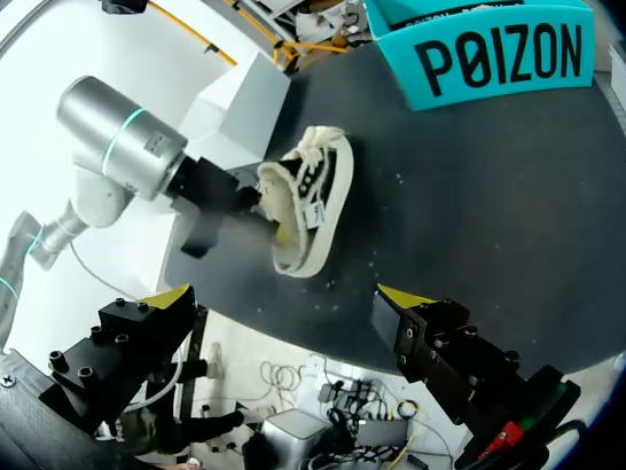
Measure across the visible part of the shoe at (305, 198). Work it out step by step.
Physical span ≈ 22.9 cm
Edge pixels: (305, 131), (305, 276)
Span in pixels = 276 − 131 = 145 px
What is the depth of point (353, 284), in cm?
31.4
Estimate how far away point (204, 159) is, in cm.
28.8
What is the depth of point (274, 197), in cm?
36.9
